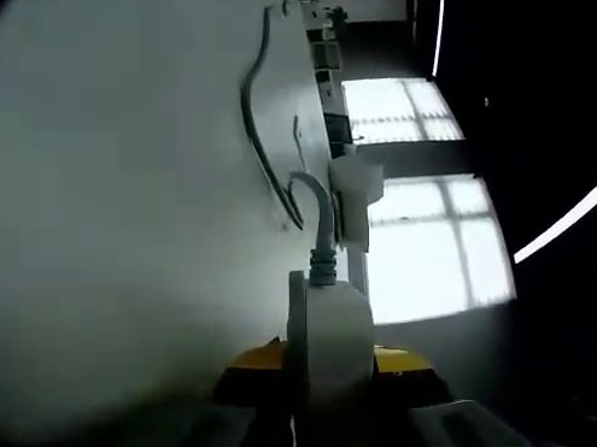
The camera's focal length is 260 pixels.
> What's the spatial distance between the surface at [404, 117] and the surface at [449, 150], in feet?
3.0 feet
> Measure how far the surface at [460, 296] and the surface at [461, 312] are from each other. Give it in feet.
0.6 feet
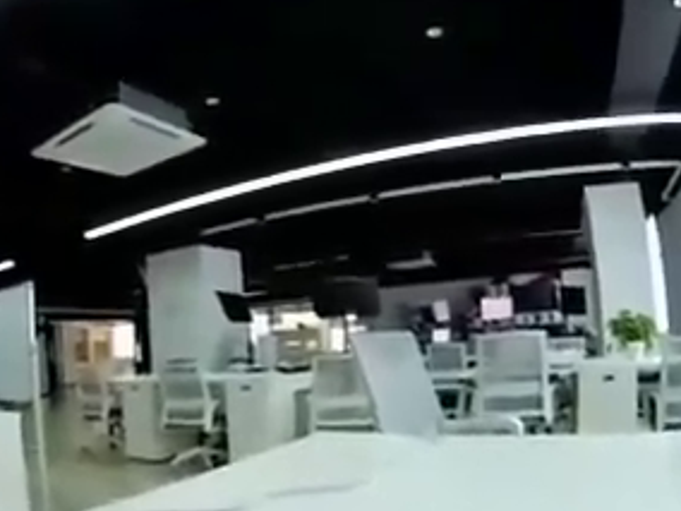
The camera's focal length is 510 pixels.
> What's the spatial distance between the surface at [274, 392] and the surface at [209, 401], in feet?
1.8 feet
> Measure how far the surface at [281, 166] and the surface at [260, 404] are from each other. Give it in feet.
6.8 feet
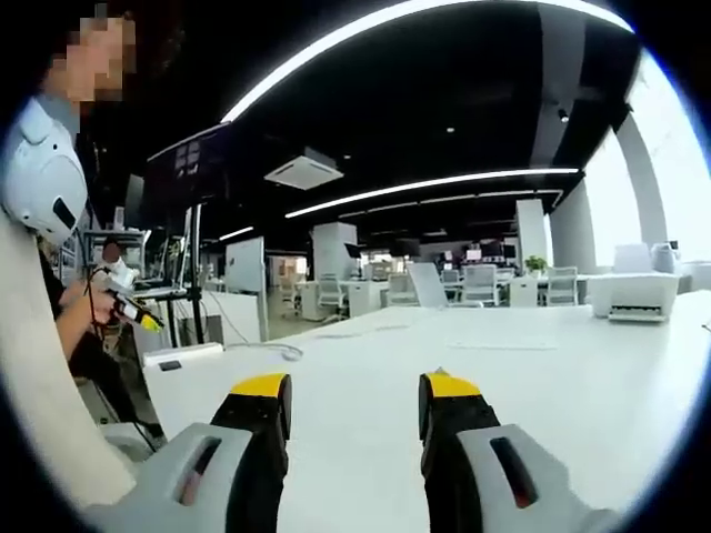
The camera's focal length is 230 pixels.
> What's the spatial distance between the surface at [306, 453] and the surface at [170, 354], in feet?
1.4 feet
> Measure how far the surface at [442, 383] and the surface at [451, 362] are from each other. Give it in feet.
1.4 feet
